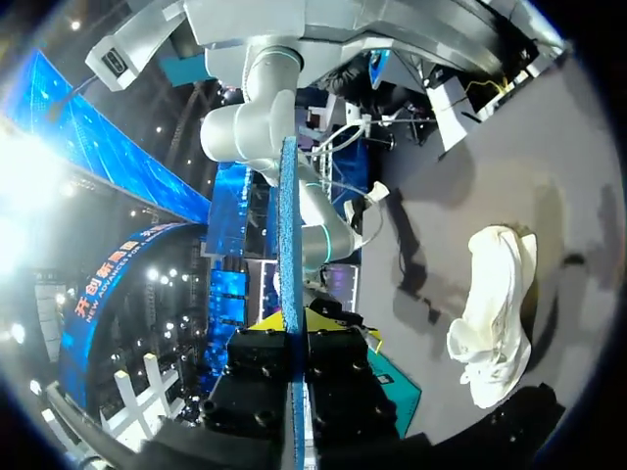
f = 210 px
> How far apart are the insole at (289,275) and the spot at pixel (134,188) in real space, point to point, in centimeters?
478 centimeters
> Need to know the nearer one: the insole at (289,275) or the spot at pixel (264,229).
The insole at (289,275), it seems.
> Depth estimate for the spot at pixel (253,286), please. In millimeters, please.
Estimated at 5992 millimeters.
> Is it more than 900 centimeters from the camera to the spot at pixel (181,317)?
No.
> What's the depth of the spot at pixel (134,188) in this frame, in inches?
123 inches from the camera.
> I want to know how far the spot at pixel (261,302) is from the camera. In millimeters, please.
The spot at pixel (261,302) sits about 5968 millimeters away.
